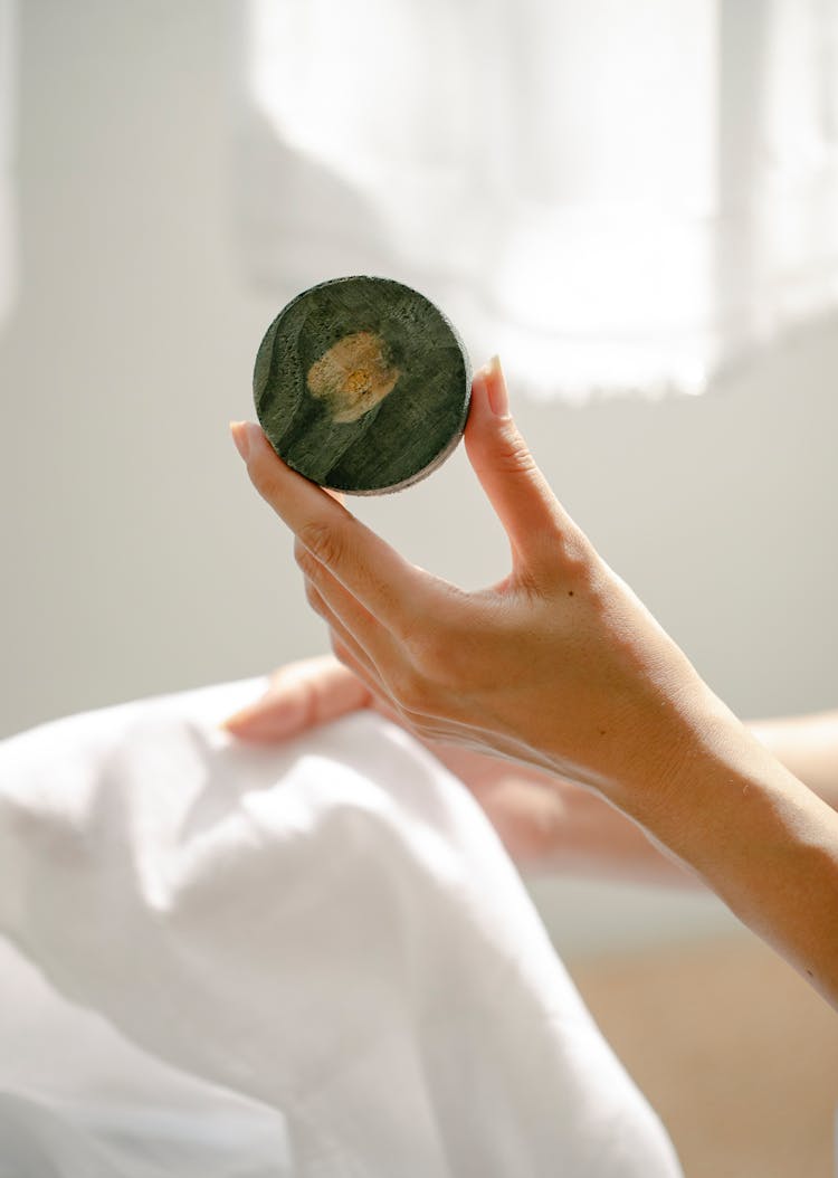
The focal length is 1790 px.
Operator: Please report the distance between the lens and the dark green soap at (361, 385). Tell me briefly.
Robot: It's 52.8 cm away.
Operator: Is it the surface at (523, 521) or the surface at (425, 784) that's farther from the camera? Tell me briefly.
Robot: My answer is the surface at (425, 784).
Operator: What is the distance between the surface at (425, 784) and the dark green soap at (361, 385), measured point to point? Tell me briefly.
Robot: My estimate is 17.3 cm.
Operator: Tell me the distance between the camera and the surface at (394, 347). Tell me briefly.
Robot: Estimated at 52.6 cm.
